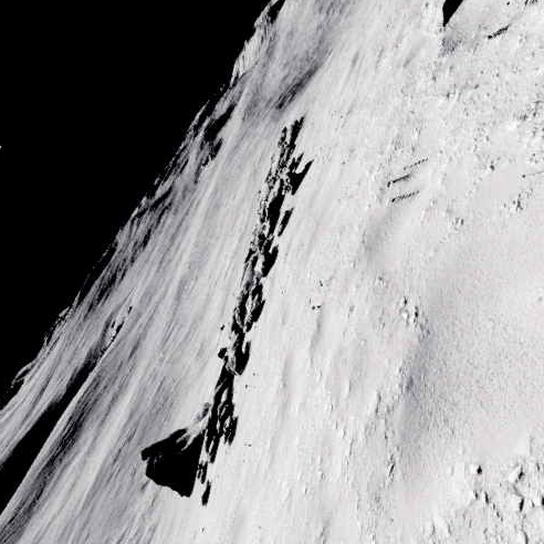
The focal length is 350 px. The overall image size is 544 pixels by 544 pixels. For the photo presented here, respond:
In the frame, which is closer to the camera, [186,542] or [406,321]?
[406,321]

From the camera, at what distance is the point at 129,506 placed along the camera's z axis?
810 inches

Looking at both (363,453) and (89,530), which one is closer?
(363,453)

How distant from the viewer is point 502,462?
4.70 feet

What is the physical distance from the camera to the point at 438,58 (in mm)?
3822

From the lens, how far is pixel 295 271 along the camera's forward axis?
640 centimetres

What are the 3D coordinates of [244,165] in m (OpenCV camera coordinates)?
(-3.43, -13.33, 43.40)

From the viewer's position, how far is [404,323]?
96.8 inches

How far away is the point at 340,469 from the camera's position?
258 cm

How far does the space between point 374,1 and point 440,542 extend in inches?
624

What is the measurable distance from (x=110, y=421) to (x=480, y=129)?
4823cm

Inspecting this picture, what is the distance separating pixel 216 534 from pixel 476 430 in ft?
19.7

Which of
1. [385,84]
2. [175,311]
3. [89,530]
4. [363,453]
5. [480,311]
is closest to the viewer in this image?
[480,311]

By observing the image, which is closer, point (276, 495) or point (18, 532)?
point (276, 495)

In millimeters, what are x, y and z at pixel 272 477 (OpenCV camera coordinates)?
(-2, 2282, 4034)

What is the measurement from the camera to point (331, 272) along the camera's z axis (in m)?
4.40

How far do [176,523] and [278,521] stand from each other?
12.9 meters

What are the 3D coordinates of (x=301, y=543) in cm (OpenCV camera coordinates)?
(22, 210, 282)

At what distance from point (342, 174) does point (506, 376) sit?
4830mm

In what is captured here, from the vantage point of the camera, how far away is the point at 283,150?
59.4ft

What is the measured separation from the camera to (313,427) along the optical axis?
10.9 ft

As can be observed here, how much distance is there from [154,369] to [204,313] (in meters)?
8.97

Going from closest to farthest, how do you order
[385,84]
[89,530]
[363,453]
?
[363,453], [385,84], [89,530]
